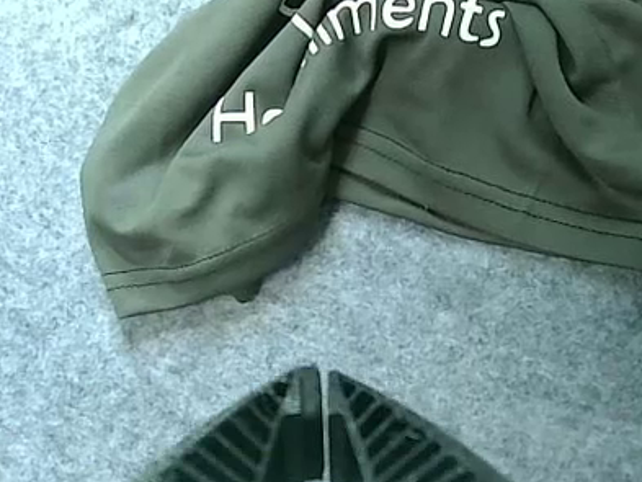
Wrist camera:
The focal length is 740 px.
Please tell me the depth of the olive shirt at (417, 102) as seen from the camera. 270mm
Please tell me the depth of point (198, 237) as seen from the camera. 279mm
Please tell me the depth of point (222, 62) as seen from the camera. 289mm
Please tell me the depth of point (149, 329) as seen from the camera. 307mm
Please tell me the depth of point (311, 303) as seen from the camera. 294mm
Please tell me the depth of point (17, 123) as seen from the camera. 333mm
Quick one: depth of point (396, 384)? 283mm
